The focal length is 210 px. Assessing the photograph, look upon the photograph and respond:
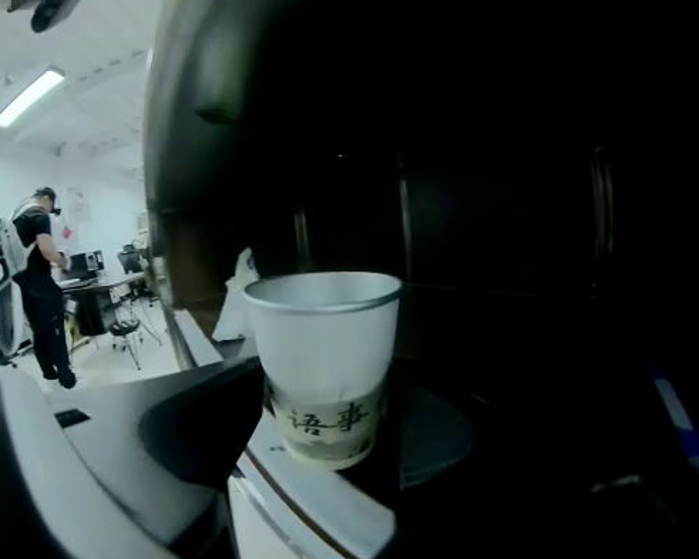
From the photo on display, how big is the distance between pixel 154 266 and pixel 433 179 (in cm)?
59.6

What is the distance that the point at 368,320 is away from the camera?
2.72 inches

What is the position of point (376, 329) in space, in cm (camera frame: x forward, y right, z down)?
(7.3, 0.9, 1.7)

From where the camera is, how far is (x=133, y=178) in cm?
228.9

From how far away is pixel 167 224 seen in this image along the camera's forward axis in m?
0.360

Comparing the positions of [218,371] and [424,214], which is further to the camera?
[424,214]

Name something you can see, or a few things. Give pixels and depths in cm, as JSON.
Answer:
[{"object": "white paper cup", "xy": [325, 366], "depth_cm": 7.2}]

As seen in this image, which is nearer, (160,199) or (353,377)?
(353,377)

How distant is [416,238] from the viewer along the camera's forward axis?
39.9cm

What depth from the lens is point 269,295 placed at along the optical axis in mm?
95

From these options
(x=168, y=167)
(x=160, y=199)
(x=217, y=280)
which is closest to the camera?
(x=168, y=167)

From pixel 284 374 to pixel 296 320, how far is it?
2.6 cm

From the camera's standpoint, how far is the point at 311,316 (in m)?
0.065

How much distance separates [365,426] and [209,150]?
28.5 centimetres

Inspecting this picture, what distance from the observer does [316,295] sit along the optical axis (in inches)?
4.07

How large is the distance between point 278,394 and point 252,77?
0.648 feet

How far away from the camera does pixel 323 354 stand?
0.070 metres

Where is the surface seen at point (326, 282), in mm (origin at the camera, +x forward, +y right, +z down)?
(103, -11, 1)
